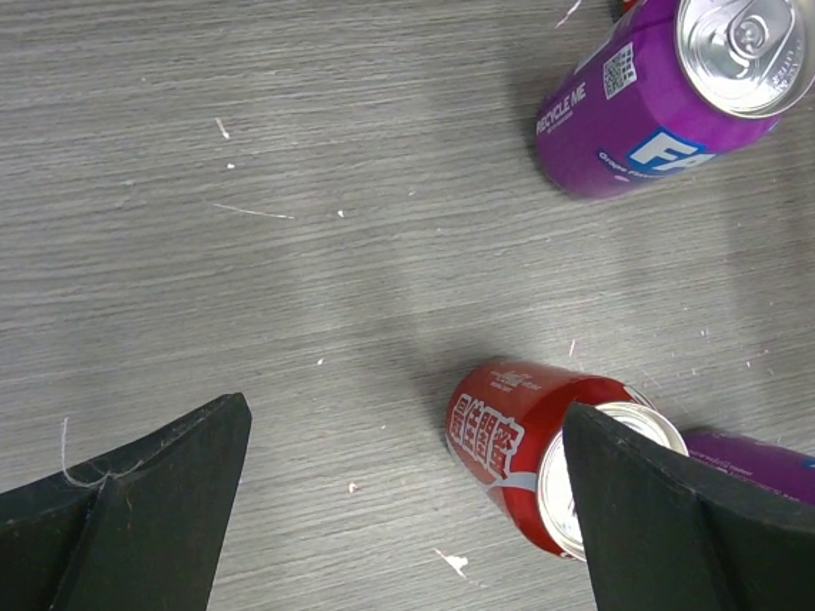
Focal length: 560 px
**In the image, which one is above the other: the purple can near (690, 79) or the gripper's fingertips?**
The purple can near (690, 79).

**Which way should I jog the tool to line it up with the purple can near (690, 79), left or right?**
Right.

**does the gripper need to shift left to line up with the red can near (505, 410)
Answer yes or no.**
No.

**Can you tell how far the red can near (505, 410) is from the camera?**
0.203 meters.

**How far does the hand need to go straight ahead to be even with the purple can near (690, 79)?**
0.095 meters.

